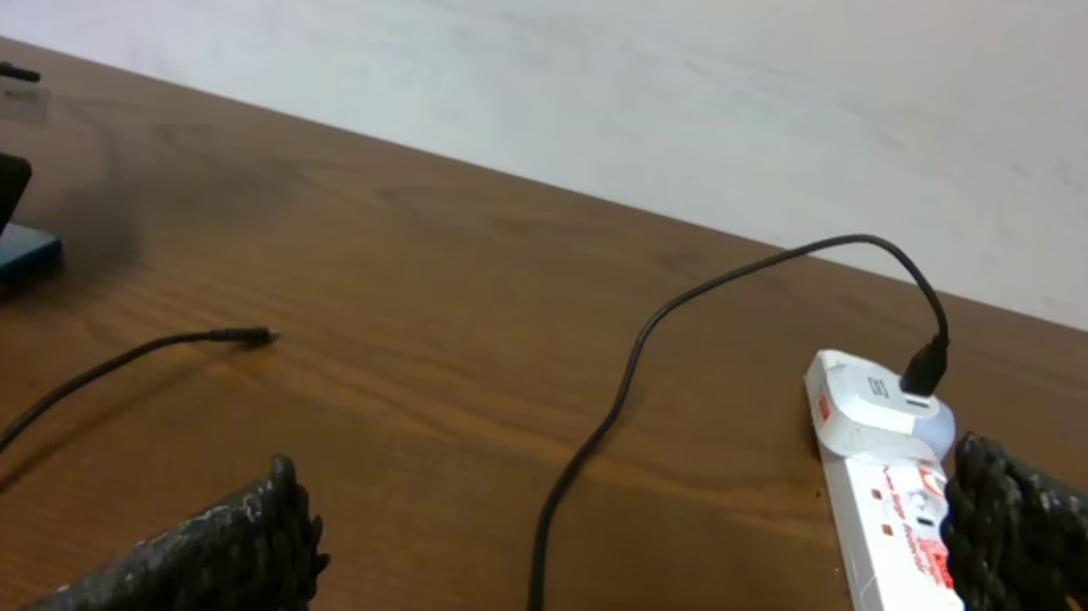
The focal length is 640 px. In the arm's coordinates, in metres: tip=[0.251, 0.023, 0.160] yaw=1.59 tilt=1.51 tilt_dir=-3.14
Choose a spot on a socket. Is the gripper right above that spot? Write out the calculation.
Socket: pixel (889, 509)
Spot straight below the gripper: below the image
Offset right in the image ≈ 0.162 m
Offset up in the image ≈ 0.152 m
Image right, in the arm's axes = (cos(yaw), sin(yaw)) = (cos(1.59), sin(1.59)) = (-0.019, 1.000)
Image up, in the arm's axes = (-sin(yaw), cos(yaw)) = (-1.000, -0.019)
Move = offset right × image right + offset up × image up = 0.162 × (-0.019, 1.000) + 0.152 × (-1.000, -0.019) = (-0.155, 0.159) m
New position = tip + move = (0.251, 0.023) + (-0.155, 0.159) = (0.096, 0.182) m
Length of the move = √((-0.155)² + 0.159²) = 0.222 m
Lined up (within 0.02 m)? 0.222 ≥ 0.02, so no
